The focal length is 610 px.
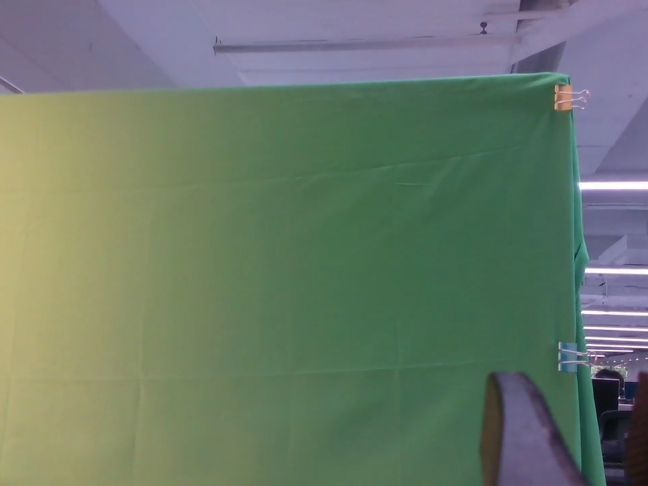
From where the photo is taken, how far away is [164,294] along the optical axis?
0.743 meters

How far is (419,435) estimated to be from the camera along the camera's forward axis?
0.653 meters

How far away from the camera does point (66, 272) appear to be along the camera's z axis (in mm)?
771

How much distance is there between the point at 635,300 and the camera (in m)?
5.632

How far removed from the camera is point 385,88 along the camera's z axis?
737mm

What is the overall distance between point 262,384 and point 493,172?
14.06 inches

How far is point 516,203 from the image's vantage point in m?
0.676

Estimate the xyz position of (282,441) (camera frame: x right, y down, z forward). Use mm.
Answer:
(-46, 222, 684)

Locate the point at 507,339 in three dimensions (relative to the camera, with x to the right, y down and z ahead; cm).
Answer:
(19.9, 10.4, 65.0)

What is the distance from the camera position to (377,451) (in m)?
0.660

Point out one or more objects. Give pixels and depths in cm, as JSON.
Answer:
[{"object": "green backdrop", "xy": [256, 269], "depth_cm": 72.7}]

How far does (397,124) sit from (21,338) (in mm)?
519

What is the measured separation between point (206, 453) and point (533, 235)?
0.440 m

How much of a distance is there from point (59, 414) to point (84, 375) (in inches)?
2.04

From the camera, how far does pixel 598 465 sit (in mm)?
599
